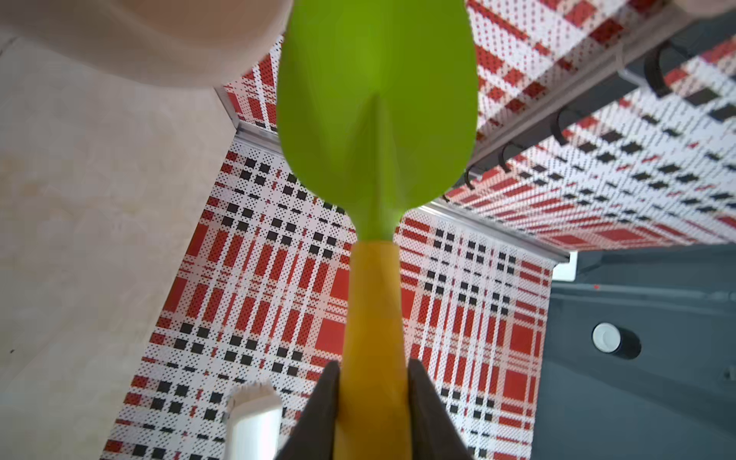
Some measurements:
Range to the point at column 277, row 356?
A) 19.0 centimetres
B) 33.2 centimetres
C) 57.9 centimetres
C
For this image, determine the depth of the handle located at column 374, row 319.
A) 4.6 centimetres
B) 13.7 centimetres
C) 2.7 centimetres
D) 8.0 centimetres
D
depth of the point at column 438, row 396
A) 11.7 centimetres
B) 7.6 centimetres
B
